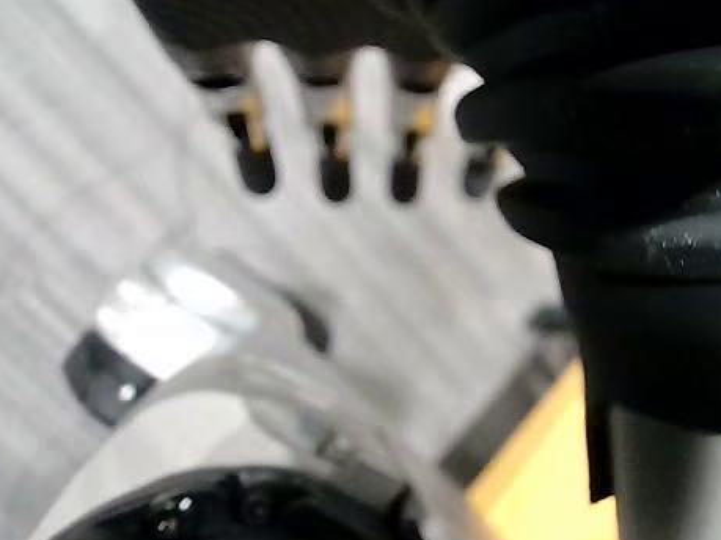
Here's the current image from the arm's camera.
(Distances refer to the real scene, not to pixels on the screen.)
A straight line from the spot at pixel (x=684, y=57) to the spot at pixel (x=3, y=25) would be 0.657 m long.
Between the spot at pixel (x=303, y=217) and the spot at pixel (x=684, y=57), the nearer to the camera turns out to be the spot at pixel (x=684, y=57).
The distance between the lens and the spot at pixel (x=3, y=25) is 0.505 m.
Relative to the camera, the spot at pixel (x=676, y=492) sits at a depth of 0.079 m.
